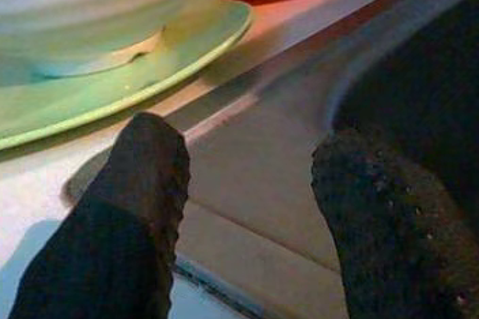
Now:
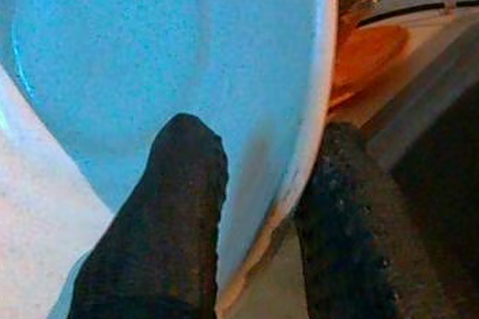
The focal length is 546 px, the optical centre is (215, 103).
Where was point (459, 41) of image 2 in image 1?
out of view
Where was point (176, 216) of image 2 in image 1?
on the gripper
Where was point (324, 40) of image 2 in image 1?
moved
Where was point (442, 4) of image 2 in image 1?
out of view
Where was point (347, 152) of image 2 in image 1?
on the gripper
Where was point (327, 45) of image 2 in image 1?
moved
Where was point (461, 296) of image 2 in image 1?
on the gripper
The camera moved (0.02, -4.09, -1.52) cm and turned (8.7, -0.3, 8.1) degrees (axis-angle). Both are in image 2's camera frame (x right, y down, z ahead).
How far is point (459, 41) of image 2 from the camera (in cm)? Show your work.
Match in image 1: out of view, so can't triangulate
Estimated depth ≈ 41.8 cm
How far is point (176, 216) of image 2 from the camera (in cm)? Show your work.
Match in image 1: it moves with the camera, so can't triangulate
Estimated depth ≈ 7.0 cm
